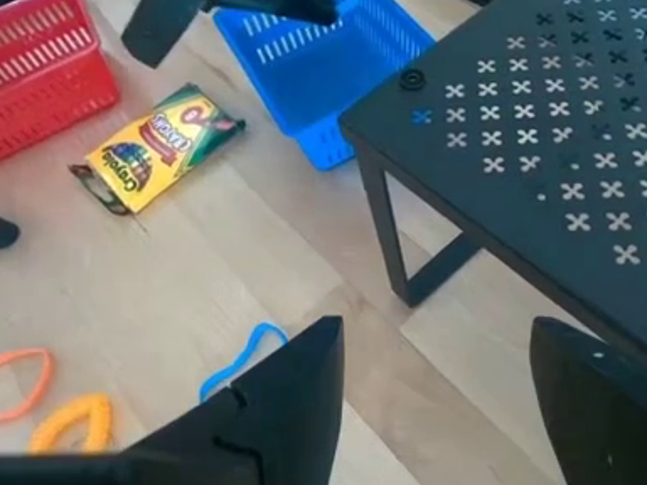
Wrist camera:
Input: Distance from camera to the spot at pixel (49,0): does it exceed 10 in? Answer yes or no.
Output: Yes
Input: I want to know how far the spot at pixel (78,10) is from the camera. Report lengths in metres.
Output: Approx. 0.502 m
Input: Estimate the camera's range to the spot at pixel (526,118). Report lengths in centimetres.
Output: Approx. 17.3 cm
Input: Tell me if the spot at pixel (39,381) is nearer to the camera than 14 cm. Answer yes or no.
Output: No
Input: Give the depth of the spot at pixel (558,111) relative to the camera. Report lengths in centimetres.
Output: Approx. 17.1 cm
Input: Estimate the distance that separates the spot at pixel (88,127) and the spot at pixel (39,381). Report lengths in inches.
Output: Approx. 8.5 in
